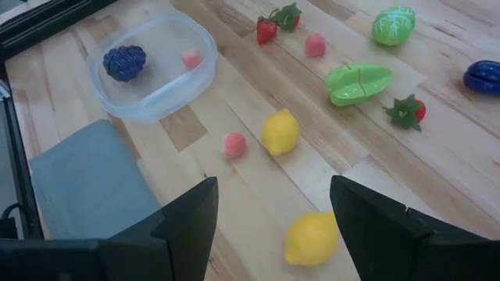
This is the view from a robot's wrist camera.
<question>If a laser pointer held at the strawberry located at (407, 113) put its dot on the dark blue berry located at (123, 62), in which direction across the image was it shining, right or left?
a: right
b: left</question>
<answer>b</answer>
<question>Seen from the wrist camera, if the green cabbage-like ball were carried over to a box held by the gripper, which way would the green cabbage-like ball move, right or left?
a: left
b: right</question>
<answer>a</answer>
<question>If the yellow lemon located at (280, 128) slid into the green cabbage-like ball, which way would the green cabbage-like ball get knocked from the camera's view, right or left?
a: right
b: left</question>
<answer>a</answer>
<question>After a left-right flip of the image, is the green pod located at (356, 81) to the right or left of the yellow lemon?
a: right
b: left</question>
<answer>b</answer>
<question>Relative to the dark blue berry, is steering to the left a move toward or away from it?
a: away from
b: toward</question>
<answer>b</answer>
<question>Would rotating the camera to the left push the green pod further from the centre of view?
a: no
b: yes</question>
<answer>b</answer>
